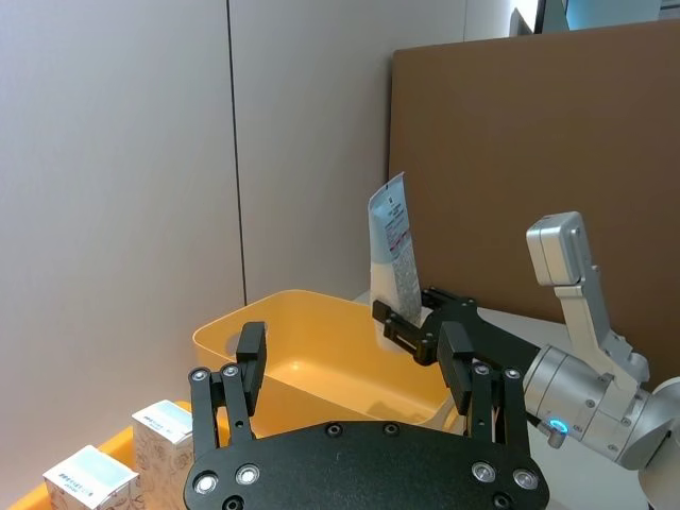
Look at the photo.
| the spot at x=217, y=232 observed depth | 54.1 centimetres |
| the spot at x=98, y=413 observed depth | 43.9 centimetres |
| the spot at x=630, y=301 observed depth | 73.8 centimetres |
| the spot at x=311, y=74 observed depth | 65.6 centimetres |
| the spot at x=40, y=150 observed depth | 35.4 centimetres |
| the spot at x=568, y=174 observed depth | 74.3 centimetres |
